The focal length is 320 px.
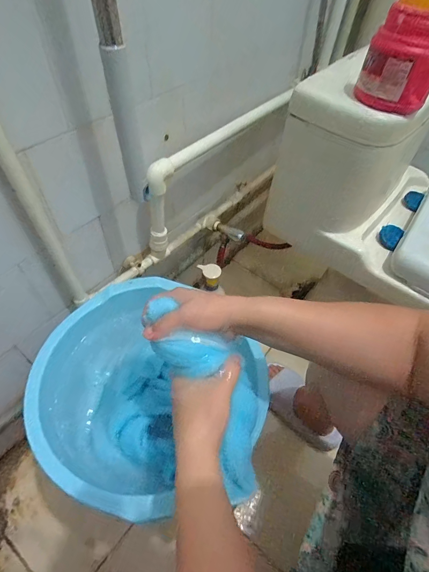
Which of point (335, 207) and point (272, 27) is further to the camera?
point (272, 27)

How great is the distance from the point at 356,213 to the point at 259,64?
1.961 ft

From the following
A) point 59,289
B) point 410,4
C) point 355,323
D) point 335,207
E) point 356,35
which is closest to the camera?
point 355,323

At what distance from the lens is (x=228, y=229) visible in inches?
29.89

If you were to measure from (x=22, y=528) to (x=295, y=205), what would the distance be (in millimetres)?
887

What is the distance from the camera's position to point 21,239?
1.540 ft

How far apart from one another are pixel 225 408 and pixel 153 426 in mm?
213

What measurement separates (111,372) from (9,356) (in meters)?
0.196

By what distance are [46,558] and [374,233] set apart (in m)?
0.926

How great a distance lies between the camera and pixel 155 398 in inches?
20.04

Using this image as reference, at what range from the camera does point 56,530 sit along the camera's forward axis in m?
0.669

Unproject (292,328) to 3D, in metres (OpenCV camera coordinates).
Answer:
(0.091, 0.049, 0.364)

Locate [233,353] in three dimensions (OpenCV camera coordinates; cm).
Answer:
(2.2, 7.9, 36.7)

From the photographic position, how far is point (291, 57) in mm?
900

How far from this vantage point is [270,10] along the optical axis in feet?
2.550

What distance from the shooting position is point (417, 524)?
26.5 cm

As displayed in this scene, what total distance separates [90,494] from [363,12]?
1.010m

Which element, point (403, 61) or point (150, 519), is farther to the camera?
point (403, 61)

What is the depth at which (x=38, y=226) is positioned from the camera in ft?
1.549

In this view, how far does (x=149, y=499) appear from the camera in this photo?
0.378 m

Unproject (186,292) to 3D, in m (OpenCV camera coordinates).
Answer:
(-0.033, 0.008, 0.381)

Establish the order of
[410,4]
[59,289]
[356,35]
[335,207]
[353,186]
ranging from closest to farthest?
1. [410,4]
2. [59,289]
3. [353,186]
4. [335,207]
5. [356,35]

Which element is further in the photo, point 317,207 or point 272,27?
point 272,27
